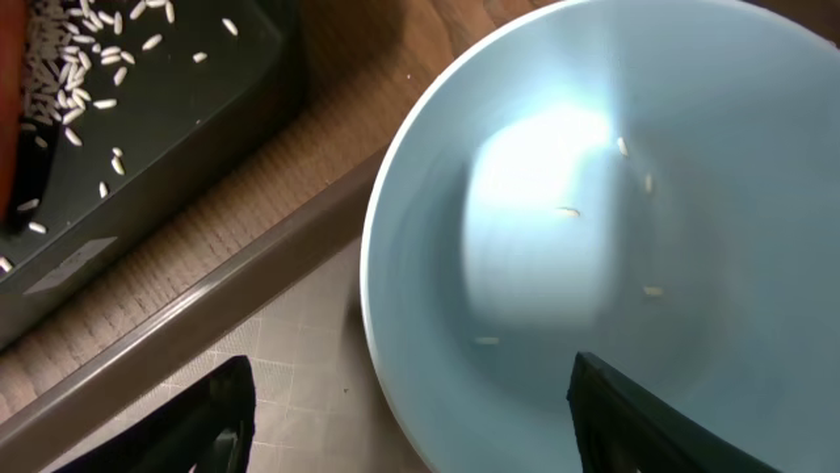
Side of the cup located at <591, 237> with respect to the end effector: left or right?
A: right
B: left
A: right
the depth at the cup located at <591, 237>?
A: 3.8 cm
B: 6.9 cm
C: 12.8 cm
C: 12.8 cm
